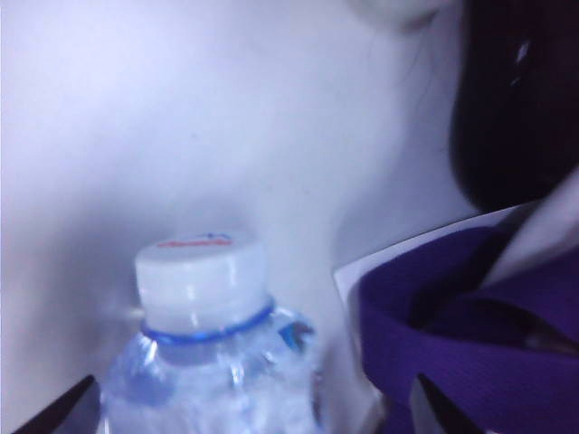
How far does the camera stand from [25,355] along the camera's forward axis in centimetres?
12.0

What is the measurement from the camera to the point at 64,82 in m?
0.12

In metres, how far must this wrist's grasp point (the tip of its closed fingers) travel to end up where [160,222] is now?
0.06

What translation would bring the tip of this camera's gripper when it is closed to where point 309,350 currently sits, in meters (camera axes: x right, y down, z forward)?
(0.015, 0.014, 0.059)

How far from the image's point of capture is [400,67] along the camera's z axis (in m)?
0.16

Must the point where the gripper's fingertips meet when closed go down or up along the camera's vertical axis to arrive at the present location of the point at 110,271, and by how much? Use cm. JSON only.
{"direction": "up", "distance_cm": 2.0}

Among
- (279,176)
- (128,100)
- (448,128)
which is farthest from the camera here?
(448,128)

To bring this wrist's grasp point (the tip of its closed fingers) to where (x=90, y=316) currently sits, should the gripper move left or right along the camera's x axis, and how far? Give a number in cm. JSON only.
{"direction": "left", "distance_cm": 5.3}

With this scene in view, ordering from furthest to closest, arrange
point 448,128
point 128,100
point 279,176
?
point 448,128 > point 279,176 > point 128,100

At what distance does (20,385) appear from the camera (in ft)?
0.39

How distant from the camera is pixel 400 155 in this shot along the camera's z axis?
0.16 metres

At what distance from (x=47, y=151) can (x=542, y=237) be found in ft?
0.52

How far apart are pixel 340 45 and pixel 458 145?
0.06m

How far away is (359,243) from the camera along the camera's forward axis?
0.519ft

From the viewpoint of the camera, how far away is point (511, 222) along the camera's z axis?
0.16 metres

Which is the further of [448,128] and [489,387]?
[448,128]

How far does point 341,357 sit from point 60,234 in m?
0.11

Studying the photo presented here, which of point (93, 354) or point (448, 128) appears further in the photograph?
point (448, 128)

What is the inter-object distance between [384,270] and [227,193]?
6.5 cm

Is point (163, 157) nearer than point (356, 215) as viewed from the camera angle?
Yes

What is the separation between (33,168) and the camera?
11.6 cm

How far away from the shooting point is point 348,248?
15.7 centimetres

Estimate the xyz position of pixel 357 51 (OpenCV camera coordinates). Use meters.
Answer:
(0.023, -0.059, 0.149)

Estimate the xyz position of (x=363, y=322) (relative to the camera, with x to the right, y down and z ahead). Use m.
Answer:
(0.024, 0.038, 0.147)

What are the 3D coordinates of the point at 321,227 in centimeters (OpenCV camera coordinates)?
(1.0, 0.4, 15.1)

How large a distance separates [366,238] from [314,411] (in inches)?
2.73

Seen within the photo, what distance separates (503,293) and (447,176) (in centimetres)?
5.6
